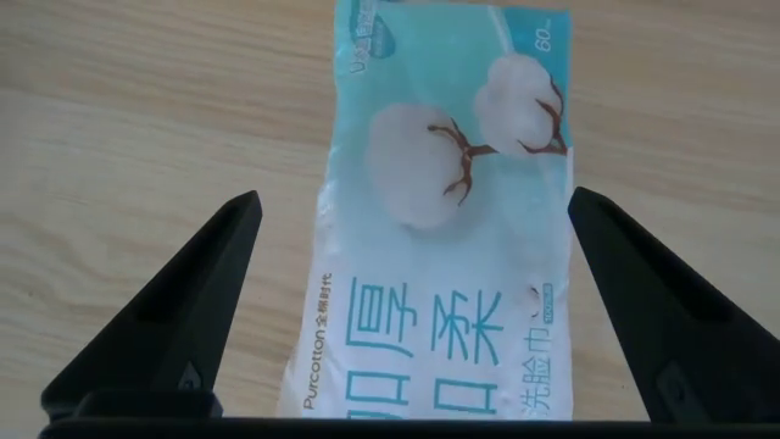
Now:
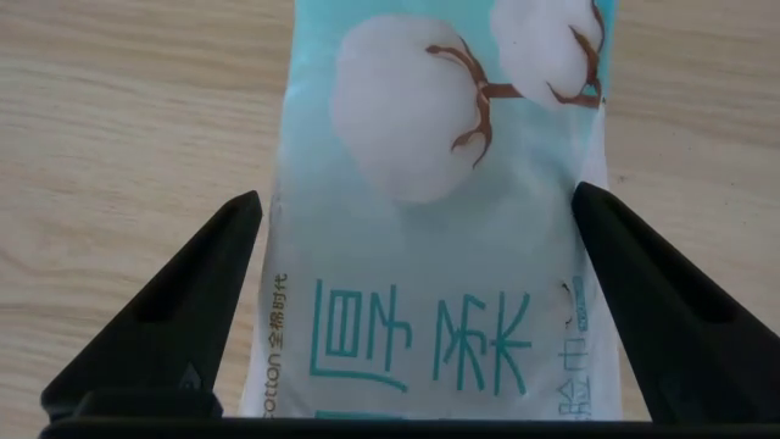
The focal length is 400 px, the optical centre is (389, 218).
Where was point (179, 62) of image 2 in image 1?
[233, 116]
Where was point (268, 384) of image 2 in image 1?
[315, 352]
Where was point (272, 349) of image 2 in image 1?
[318, 327]
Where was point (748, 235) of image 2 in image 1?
hidden
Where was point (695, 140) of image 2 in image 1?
[636, 193]
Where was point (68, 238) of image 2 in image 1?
[133, 252]
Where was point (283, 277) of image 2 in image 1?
[328, 275]
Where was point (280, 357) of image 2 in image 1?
[324, 333]
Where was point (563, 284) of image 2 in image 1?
[532, 288]
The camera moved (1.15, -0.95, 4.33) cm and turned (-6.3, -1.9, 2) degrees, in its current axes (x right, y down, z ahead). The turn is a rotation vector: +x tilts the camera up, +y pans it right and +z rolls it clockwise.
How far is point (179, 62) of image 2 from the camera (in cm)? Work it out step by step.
In image 1: (233, 116)
Lens distortion: small
With the camera's turn undone = (233, 116) rotated by (6.3, 1.9, -2) degrees = (239, 75)
Parallax in x = 239 - 179 = 60 px
Pixels from centre = 239 - 389 = -150 px
Depth = (focal length × move right - pixels from centre × move ahead) / parallax = (400 × 1.15 - (-150) × 4.33) / 60 = (460 - (-649.5)) / 60 = 1109.5 / 60 = 18.5 cm
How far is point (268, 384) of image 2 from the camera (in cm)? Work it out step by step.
In image 1: (315, 352)
Lens distortion: small
With the camera's turn undone = (315, 352) rotated by (6.3, 1.9, -2) degrees = (334, 306)
Parallax in y = 306 - 384 = -78 px
Pixels from centre = 306 - 218 = 88 px
Depth = (focal length × move down - pixels from centre × move ahead) / parallax = (400 × (-0.95) - 88 × 4.33) / (-78) = (-380 - 381.04) / (-78) = -761.04 / (-78) = 9.8 cm
